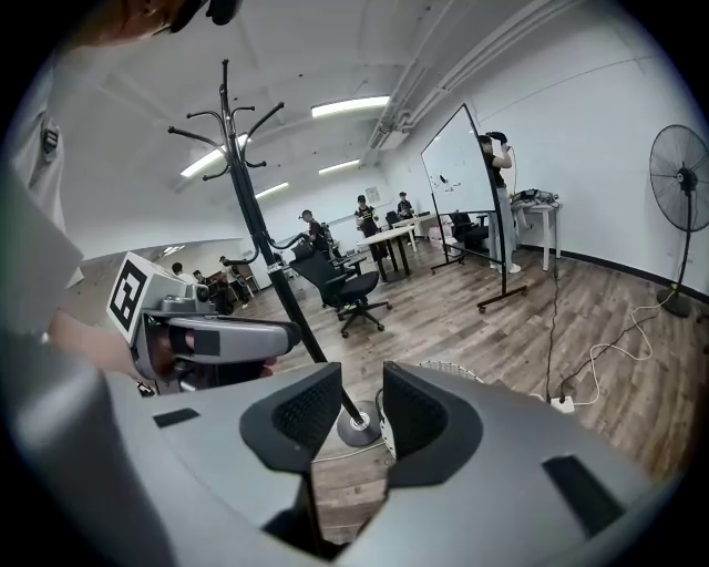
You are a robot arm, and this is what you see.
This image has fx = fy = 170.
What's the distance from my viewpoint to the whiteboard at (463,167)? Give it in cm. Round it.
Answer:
About 120 cm
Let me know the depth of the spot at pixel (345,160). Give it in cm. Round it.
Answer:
About 450 cm
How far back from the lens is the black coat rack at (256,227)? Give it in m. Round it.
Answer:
About 0.47 m
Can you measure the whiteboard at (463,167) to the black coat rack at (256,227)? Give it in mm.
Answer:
About 1690 mm
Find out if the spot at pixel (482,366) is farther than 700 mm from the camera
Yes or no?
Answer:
Yes
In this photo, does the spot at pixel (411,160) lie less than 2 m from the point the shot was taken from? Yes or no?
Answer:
No
